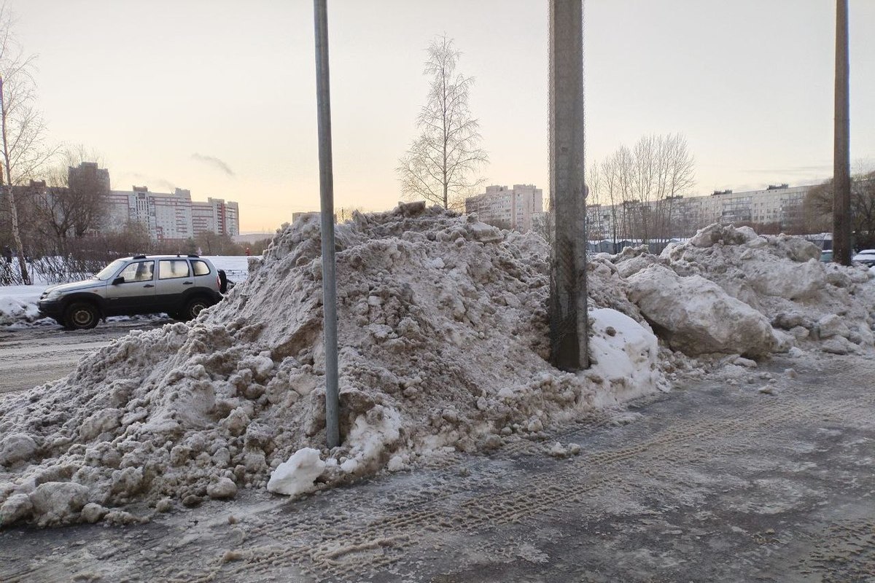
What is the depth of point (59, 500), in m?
3.654
